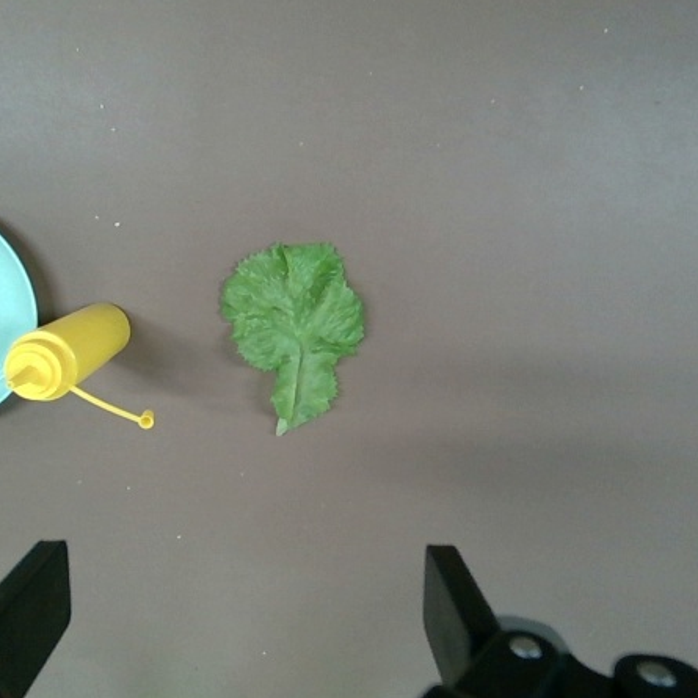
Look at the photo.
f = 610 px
As the gripper's camera sees it, which way, up or down, to aim at the yellow squeeze bottle @ (54, 358)? Answer in a sentence.

In the gripper's camera frame, the direction toward the yellow squeeze bottle @ (54, 358) is up.

how far do the fingers have to go forward to get to the yellow squeeze bottle @ (54, 358)
Answer in a sentence.

The yellow squeeze bottle @ (54, 358) lies ahead of the gripper tips, along the gripper axis, by 0.229 m.

What tool-frame translation puts the tip on the crinkly green lettuce leaf @ (294, 312)? Answer in a sentence.

To touch the crinkly green lettuce leaf @ (294, 312), the robot must shift its gripper 0.015 m to the right, 0.040 m up and 0.360 m forward.

Should the TCP slide left or right to align with the yellow squeeze bottle @ (54, 358)? Answer in a sentence.

Relative to my fingers, the yellow squeeze bottle @ (54, 358) is on my left.

